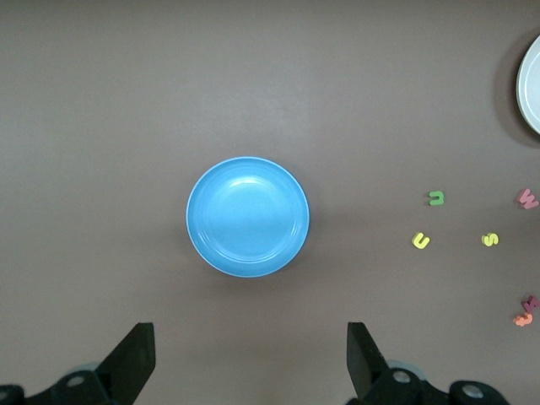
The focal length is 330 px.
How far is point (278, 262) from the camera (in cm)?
54.1
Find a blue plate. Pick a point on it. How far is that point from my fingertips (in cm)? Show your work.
Where the fingertips would meet: pixel (252, 329), depth ≈ 16.4 cm
Blue plate: pixel (248, 210), depth ≈ 54.5 cm
Forward = object depth - fingertip depth = 54.5 - 16.4 = 38.1 cm
Right of the fingertips ≈ -3.0 cm
Down from the fingertips ≈ -5.5 cm
Straight-line distance = sqrt(forward^2 + right^2 + down^2) = sqrt(38.1^2 + (-3.0)^2 + (-5.5)^2) = 38.6 cm
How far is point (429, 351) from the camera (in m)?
0.592
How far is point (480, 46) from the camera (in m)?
0.523
